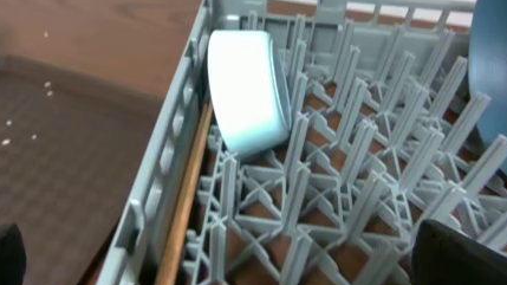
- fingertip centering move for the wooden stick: Left 41 mm, down 155 mm.
